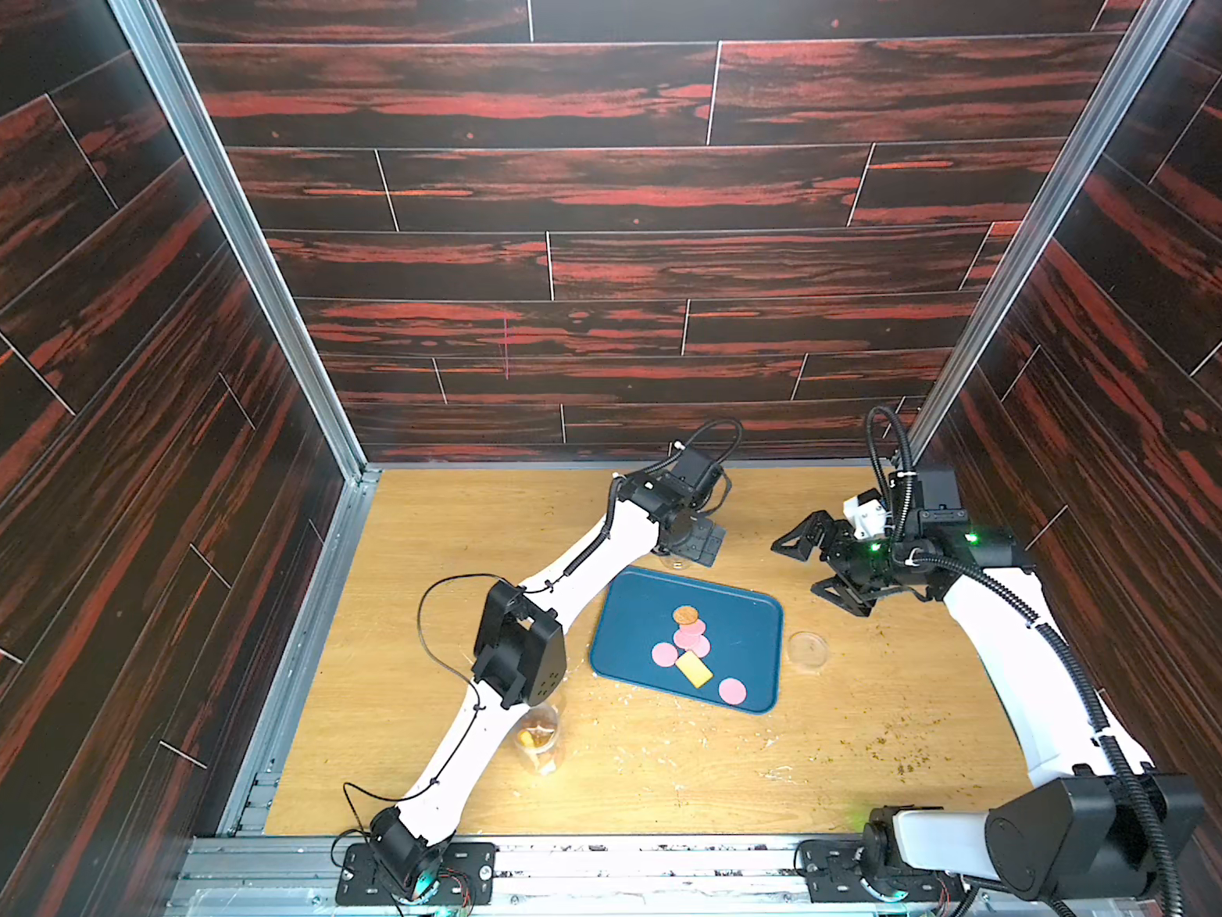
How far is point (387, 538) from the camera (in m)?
1.12
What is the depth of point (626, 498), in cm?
69.7
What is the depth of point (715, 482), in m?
0.79
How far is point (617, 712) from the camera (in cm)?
89.6
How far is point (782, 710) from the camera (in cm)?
89.0
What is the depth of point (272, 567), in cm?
96.1
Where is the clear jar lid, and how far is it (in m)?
(809, 652), 0.956 m
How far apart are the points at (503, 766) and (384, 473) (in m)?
0.68
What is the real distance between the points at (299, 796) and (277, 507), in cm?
45.8
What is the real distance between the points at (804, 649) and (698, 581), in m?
0.21
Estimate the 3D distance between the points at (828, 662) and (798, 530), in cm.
32.4
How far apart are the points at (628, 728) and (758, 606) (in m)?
0.32
